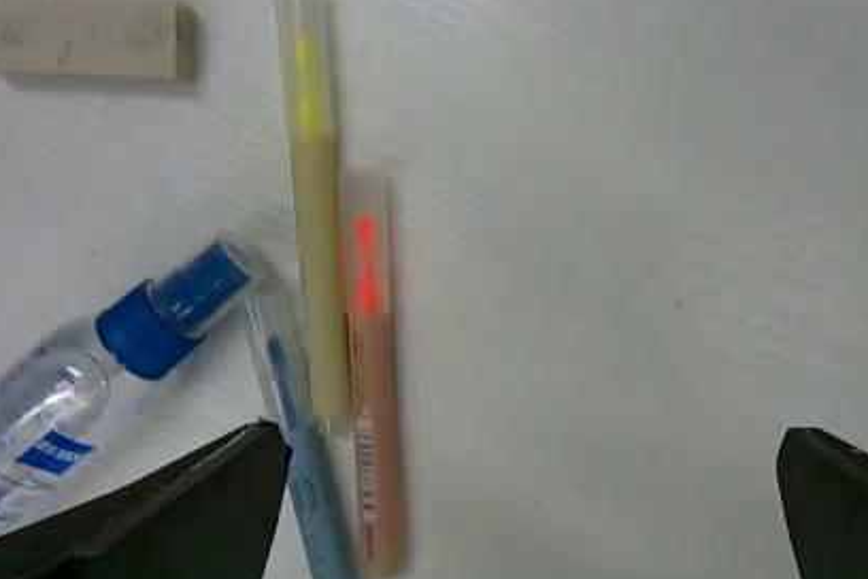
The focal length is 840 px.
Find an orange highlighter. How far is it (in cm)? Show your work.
Position in the image: (360, 190)
Edge pixels: (362, 172), (386, 578)
Size in the image = sqrt((386 - 362)**2 + (578 - 172)**2) = 407 px
Actual size ~ 11.6 cm
Distance = focal length * actual size / size in the image = 840 * 11.6 / 407 = 23.9 cm
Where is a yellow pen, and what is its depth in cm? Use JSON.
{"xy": [301, 5], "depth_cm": 22.2}
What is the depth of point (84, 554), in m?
0.09
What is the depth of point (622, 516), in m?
0.24
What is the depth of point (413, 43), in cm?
22.3
